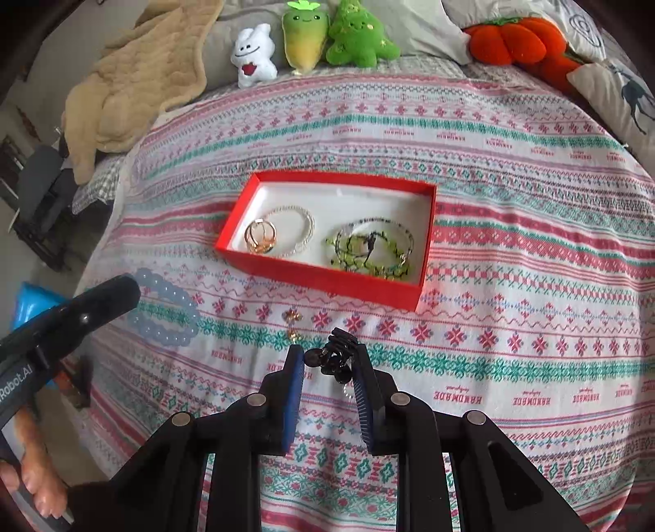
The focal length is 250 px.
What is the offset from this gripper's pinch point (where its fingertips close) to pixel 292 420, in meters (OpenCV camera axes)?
(-0.013, 0.009, -0.052)

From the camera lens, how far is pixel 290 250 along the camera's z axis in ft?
0.704

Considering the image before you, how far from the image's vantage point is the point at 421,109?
0.920 ft

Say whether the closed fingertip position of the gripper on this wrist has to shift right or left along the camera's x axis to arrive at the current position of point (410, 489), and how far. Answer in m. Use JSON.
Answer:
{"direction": "right", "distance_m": 0.018}

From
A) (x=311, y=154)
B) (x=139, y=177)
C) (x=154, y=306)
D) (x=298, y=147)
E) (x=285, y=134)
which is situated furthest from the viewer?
(x=139, y=177)

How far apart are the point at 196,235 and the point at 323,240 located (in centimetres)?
18.0

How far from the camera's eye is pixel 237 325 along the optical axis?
9.26 inches

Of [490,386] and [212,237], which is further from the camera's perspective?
[212,237]

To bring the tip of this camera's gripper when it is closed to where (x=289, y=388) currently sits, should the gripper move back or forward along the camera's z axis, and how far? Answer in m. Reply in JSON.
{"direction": "back", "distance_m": 0.042}

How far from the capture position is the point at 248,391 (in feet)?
0.680

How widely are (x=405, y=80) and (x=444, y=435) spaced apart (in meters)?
0.462

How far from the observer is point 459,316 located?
0.191m

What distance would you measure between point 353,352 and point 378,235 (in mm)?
105

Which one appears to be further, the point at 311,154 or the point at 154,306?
the point at 311,154

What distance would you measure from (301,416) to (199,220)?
27.0cm

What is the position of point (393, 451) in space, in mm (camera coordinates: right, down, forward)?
(20, 50, 64)

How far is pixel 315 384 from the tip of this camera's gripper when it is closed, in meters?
0.084

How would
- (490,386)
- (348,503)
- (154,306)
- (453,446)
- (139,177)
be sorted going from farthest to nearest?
1. (139,177)
2. (154,306)
3. (490,386)
4. (348,503)
5. (453,446)

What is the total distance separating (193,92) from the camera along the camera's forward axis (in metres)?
0.490

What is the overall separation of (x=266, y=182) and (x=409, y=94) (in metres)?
0.268

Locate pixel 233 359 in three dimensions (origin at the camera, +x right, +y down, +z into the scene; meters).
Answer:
(-0.091, 0.069, 0.224)

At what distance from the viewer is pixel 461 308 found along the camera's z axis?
193mm

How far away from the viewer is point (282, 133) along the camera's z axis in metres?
0.340

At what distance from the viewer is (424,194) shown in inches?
7.58

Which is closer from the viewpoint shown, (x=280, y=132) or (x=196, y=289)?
(x=196, y=289)

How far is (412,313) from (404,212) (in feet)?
0.282

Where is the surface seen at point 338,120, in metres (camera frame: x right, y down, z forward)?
(0.015, -0.243, 0.307)
